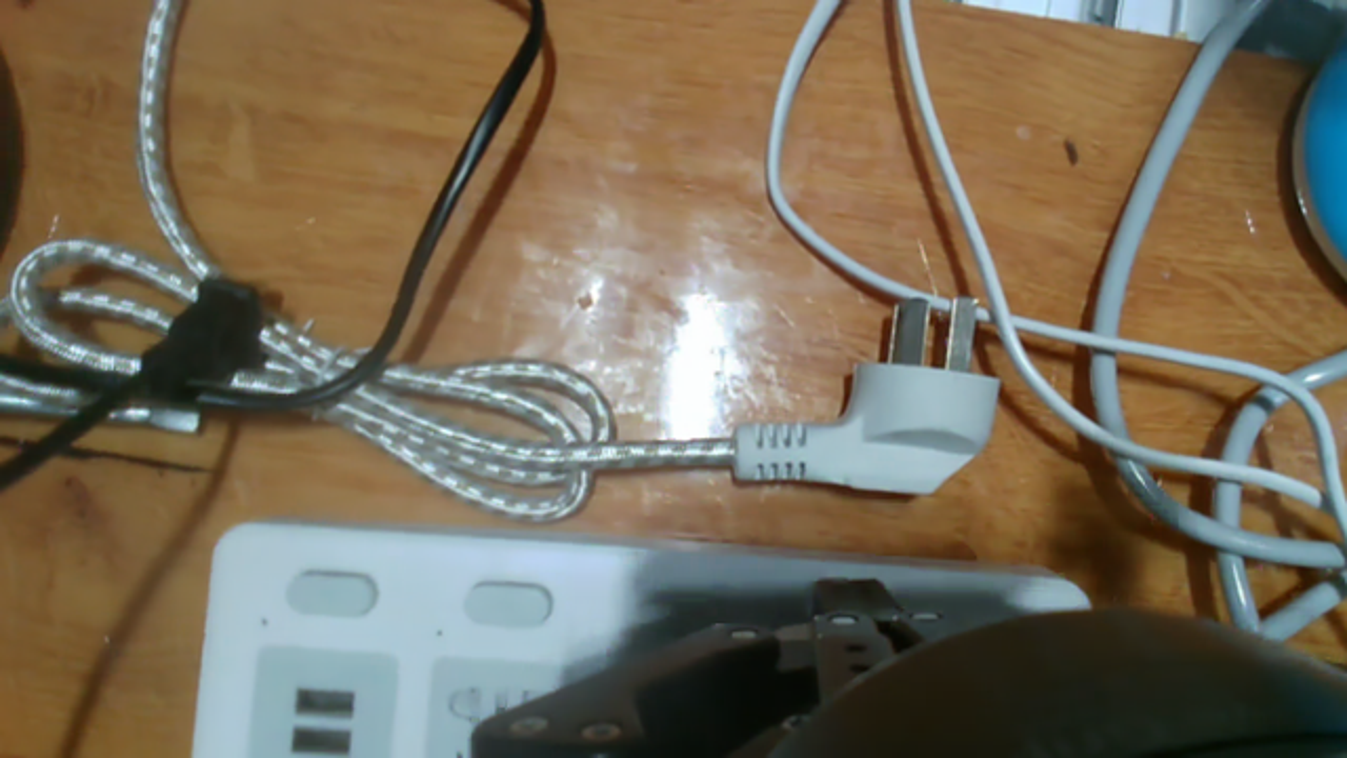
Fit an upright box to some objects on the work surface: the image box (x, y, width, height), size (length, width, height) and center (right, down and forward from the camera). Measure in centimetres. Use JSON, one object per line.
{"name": "white power plug", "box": [735, 297, 265, 198], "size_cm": [7.4, 4.1, 3.4], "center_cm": [5.4, 1.2, 24.7]}

